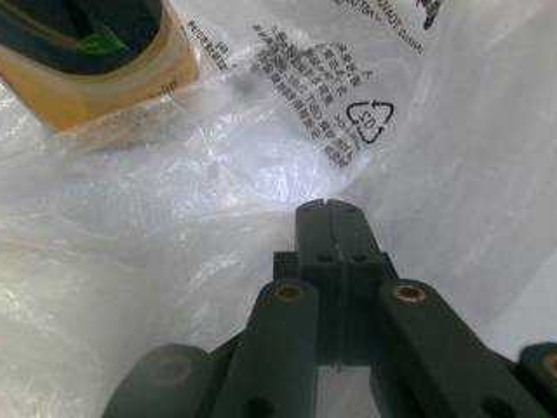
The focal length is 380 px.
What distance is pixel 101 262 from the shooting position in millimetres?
127

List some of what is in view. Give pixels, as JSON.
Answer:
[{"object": "bottle", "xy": [80, 60]}]

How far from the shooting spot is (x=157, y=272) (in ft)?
0.42

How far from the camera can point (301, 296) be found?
0.230ft

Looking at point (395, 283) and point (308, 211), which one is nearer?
point (395, 283)

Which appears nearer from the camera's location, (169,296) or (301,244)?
(301,244)

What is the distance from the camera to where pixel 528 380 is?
53 mm

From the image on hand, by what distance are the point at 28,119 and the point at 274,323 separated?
0.15m

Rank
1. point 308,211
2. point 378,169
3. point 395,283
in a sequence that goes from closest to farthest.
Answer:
point 395,283
point 308,211
point 378,169

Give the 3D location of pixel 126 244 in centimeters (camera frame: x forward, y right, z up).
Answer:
(13.0, -5.1, -1.2)

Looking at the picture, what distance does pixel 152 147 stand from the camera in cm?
13.6

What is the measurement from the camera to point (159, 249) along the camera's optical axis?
0.13m

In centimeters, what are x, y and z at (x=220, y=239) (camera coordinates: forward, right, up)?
(13.3, -2.0, -1.1)

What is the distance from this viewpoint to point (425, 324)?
0.06 meters

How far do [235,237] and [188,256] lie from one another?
0.67 inches

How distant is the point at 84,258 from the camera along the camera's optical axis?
126 millimetres

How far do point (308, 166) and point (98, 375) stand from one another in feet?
0.32

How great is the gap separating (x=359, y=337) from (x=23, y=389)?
0.318 ft
